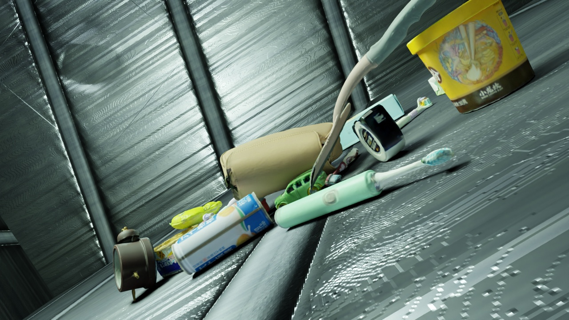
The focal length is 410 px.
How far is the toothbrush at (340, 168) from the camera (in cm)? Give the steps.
Edges: (358, 150), (325, 186)
True span across the line of sight ≈ 7.6 cm
Apparent span = √((358 − 325)² + (186 − 150)²) = 49 px
Distance from the camera = focal length × true span / apparent span = 410 × 7.6 / 49 = 63.6 cm
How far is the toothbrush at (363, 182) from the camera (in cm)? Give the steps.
Edges: (276, 222), (451, 151)
True span across the line of sight ≈ 18.9 cm
Apparent span = √((451 − 276)² + (222 − 151)²) = 189 px
Distance from the camera = focal length × true span / apparent span = 410 × 18.9 / 189 = 41.0 cm
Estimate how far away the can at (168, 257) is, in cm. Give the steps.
Edges: (153, 251), (197, 225)
True span across the line of sight ≈ 8.7 cm
Apparent span = √((197 − 153)² + (251 − 225)²) = 51 px
Distance from the camera = focal length × true span / apparent span = 410 × 8.7 / 51 = 69.9 cm
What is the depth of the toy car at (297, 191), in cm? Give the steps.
Edges: (275, 198), (327, 175)
True span across the line of sight ≈ 8.4 cm
Apparent span = √((327 − 275)² + (198 − 175)²) = 57 px
Distance from the camera = focal length × true span / apparent span = 410 × 8.4 / 57 = 60.4 cm
